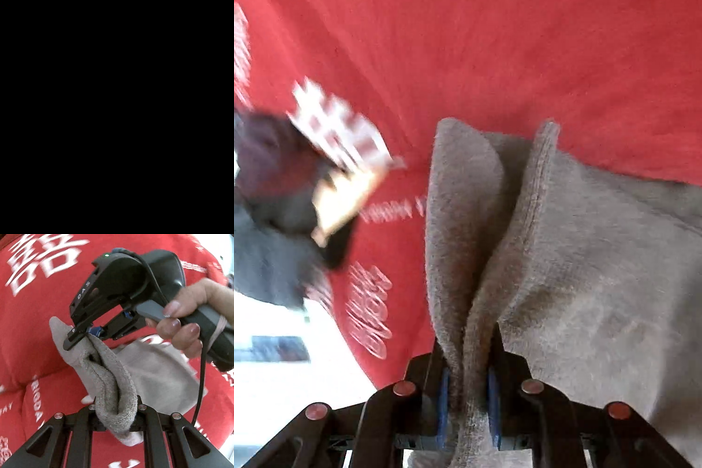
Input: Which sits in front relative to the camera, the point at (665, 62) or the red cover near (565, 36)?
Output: point at (665, 62)
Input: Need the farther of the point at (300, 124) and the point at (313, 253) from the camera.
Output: point at (313, 253)
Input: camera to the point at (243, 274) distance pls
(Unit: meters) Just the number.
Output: 0.714
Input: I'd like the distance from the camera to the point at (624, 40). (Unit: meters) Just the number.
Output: 0.091
